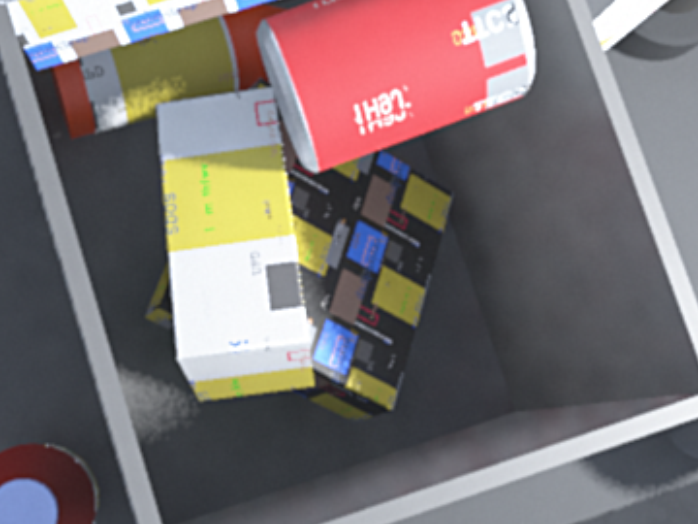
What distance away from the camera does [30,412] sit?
59.4 cm

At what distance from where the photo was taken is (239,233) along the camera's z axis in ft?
1.545

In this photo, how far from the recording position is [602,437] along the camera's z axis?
0.439 meters

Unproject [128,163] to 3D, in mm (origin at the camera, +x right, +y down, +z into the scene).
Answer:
(-140, -63, 634)

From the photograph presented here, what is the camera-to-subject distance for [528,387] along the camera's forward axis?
633 mm

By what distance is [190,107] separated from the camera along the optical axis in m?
0.499

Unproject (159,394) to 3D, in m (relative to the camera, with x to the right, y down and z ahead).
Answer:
(-0.116, 0.082, 0.611)

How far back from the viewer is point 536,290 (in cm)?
58.6

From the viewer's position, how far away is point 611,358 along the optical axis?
20.76 inches

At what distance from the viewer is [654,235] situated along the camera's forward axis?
1.518ft

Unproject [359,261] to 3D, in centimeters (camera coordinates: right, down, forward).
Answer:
(0.6, -0.1, 57.6)

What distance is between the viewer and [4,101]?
626 millimetres
